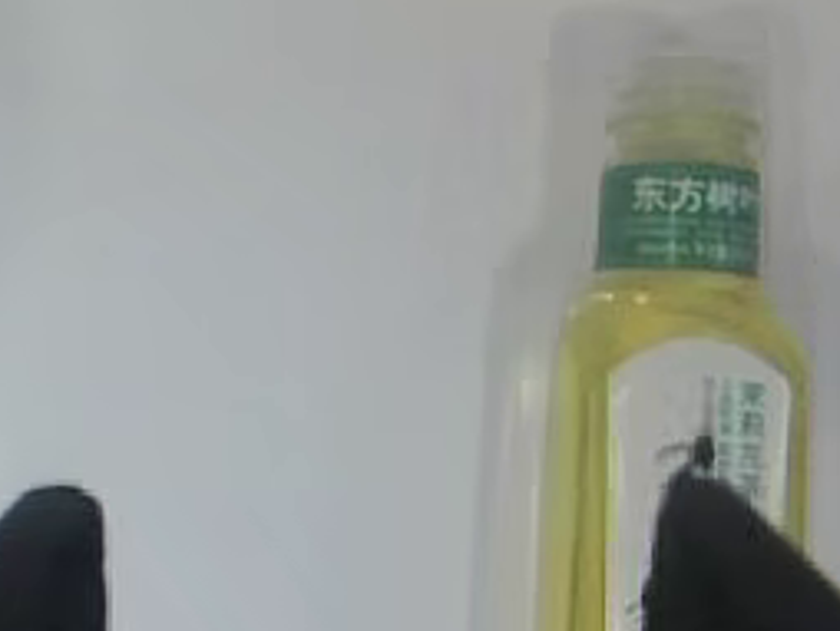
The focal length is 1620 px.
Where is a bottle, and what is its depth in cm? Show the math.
Position in the image: (682, 371)
Endpoints: (548, 469), (805, 484)
Apparent size = sqrt((805 - 548)^2 + (484 - 469)^2) = 257 px
True size ≈ 6.1 cm
Depth = focal length * true size / apparent size = 1620 * 6.1 / 257 = 38.5 cm
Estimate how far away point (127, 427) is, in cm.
43.3
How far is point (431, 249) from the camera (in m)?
0.446
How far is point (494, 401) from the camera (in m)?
0.440
